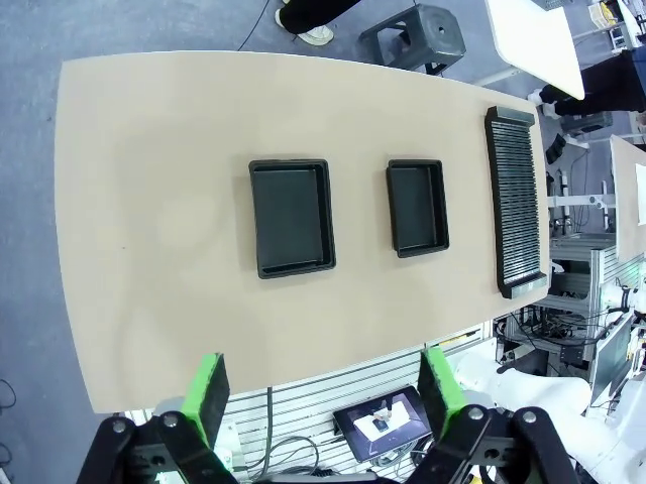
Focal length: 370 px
In this photo, of point (135, 86) and the little screen at (389, 425), the one closer to the camera is point (135, 86).
The table at (152, 202) has a depth from the camera of 52 centimeters.
The picture puts point (102, 150) at a depth of 48 centimeters.
